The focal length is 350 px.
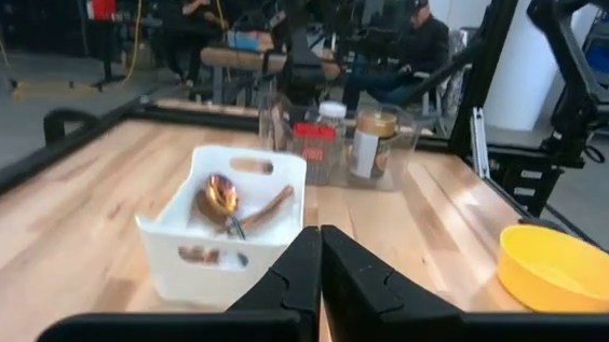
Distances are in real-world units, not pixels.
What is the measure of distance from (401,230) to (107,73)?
16.440ft

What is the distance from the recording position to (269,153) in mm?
446

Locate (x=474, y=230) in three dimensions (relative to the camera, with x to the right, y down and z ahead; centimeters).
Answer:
(23.5, 8.3, 48.9)

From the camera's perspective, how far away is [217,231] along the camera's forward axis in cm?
40.4

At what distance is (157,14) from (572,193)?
4637 mm

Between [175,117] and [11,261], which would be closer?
[11,261]

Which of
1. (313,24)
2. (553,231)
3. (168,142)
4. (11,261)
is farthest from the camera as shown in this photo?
(168,142)

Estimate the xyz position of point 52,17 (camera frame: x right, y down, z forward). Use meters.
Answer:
(-3.257, -1.980, 4.394)

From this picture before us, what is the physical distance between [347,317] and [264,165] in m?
0.400

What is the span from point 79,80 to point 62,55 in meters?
0.722

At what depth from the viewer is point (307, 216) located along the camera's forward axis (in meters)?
0.475

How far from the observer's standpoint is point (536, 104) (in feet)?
12.830

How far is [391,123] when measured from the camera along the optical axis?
0.540 meters

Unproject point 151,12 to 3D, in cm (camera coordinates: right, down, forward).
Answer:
(-184.9, -191.7, 417.6)

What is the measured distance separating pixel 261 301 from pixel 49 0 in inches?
227.22

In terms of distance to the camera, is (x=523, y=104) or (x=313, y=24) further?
(x=523, y=104)

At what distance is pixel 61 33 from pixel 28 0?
1.603 ft

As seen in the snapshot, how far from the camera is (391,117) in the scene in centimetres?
55.7

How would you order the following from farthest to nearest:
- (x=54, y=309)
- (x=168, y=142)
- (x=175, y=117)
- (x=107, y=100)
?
(x=107, y=100) → (x=175, y=117) → (x=168, y=142) → (x=54, y=309)

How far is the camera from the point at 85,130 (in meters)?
0.629

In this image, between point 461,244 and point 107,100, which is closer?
point 461,244

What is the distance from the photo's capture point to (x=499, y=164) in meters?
0.791

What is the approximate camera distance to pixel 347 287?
0.073m
